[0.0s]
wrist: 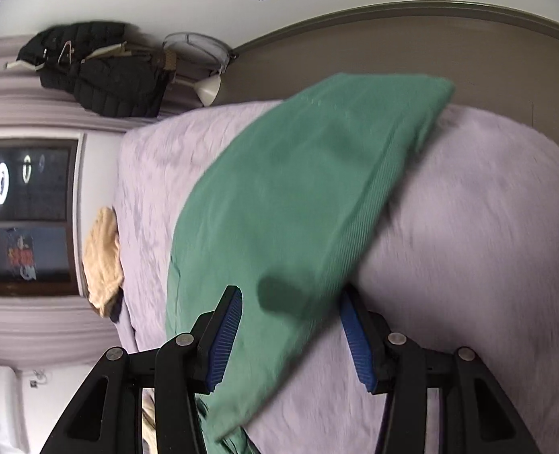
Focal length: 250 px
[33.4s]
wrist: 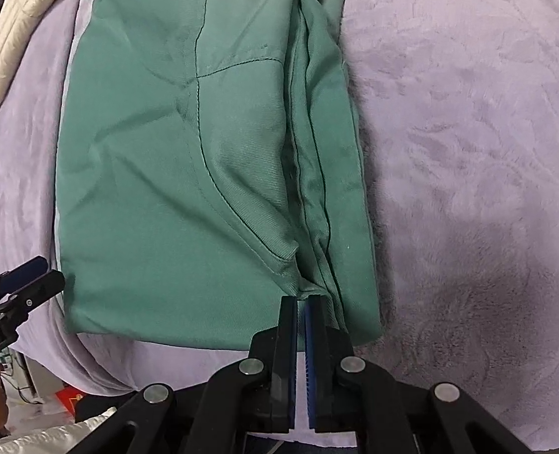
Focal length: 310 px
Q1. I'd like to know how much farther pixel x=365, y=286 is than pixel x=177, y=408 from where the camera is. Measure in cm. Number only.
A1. 5.7

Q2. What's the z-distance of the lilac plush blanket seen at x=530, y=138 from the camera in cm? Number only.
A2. 10.1

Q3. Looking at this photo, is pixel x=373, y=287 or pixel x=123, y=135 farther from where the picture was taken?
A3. pixel x=123, y=135

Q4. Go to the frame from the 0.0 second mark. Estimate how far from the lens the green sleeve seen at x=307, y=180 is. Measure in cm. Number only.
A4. 12.1

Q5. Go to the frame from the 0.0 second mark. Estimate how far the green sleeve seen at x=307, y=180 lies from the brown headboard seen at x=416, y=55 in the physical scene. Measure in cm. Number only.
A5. 69.2

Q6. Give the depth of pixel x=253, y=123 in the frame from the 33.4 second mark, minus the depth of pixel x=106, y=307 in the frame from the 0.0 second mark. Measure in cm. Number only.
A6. -78.1

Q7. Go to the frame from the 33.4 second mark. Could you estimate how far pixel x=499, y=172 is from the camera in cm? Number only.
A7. 11.0

